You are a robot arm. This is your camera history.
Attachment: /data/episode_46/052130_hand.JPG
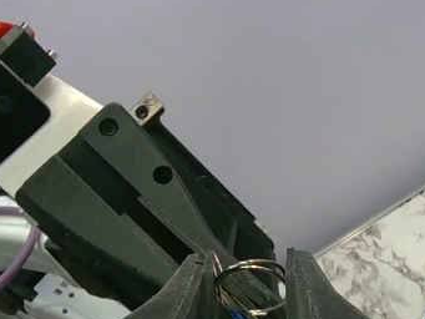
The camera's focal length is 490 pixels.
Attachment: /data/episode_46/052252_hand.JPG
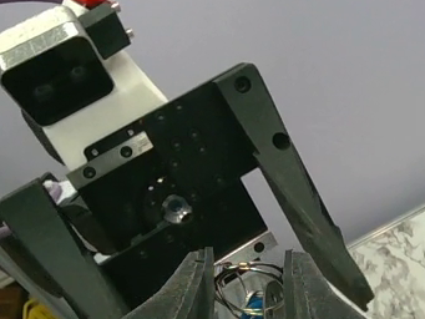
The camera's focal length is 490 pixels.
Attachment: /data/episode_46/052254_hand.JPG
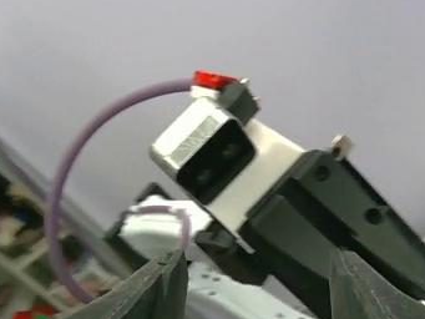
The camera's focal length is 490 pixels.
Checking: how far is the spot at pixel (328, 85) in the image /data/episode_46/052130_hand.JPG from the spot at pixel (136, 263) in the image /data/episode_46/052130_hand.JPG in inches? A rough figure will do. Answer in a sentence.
distance from the spot at pixel (328, 85) in the image /data/episode_46/052130_hand.JPG to the spot at pixel (136, 263) in the image /data/episode_46/052130_hand.JPG is roughly 25 in
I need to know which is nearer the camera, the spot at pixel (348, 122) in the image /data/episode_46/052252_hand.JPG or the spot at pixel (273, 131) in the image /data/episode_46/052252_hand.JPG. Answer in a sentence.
Out of the spot at pixel (348, 122) in the image /data/episode_46/052252_hand.JPG and the spot at pixel (273, 131) in the image /data/episode_46/052252_hand.JPG, closest to the camera is the spot at pixel (273, 131) in the image /data/episode_46/052252_hand.JPG.
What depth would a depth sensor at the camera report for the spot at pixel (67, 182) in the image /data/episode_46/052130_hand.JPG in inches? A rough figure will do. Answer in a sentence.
The estimated depth of the spot at pixel (67, 182) in the image /data/episode_46/052130_hand.JPG from the camera is 8 in.
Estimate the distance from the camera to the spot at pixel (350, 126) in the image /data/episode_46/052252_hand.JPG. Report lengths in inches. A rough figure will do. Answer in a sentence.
The picture puts the spot at pixel (350, 126) in the image /data/episode_46/052252_hand.JPG at a depth of 30 in.
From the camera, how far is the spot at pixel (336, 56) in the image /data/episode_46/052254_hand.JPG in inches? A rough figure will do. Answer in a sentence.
The distance between the lens and the spot at pixel (336, 56) in the image /data/episode_46/052254_hand.JPG is 28 in.
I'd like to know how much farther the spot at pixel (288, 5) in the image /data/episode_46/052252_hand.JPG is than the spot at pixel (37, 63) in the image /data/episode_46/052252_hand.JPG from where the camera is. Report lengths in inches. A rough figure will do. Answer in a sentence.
The camera's distance to the spot at pixel (288, 5) in the image /data/episode_46/052252_hand.JPG is greater than its distance to the spot at pixel (37, 63) in the image /data/episode_46/052252_hand.JPG by 18 in.
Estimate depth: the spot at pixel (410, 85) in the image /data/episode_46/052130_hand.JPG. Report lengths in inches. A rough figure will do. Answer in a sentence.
Relative to the camera, the spot at pixel (410, 85) in the image /data/episode_46/052130_hand.JPG sits at a depth of 31 in.
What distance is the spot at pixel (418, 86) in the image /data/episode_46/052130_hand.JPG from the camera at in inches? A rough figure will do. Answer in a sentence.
The camera depth at the spot at pixel (418, 86) in the image /data/episode_46/052130_hand.JPG is 31 in.
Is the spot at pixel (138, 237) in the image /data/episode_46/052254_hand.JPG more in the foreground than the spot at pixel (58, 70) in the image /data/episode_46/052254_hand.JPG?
yep
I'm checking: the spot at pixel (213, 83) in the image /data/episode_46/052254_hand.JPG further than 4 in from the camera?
yep
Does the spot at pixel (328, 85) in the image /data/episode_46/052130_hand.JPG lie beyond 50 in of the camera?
nope
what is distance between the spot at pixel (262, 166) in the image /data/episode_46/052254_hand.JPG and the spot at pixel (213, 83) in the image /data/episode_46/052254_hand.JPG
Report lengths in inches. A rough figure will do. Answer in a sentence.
The distance of the spot at pixel (262, 166) in the image /data/episode_46/052254_hand.JPG from the spot at pixel (213, 83) in the image /data/episode_46/052254_hand.JPG is about 2 in.
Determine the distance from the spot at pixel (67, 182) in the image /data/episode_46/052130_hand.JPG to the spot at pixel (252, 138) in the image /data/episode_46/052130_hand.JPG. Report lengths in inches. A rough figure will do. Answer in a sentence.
The spot at pixel (67, 182) in the image /data/episode_46/052130_hand.JPG and the spot at pixel (252, 138) in the image /data/episode_46/052130_hand.JPG sit about 23 in from each other.
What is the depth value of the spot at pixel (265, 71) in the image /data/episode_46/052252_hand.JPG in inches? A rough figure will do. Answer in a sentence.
The spot at pixel (265, 71) in the image /data/episode_46/052252_hand.JPG is at a depth of 28 in.
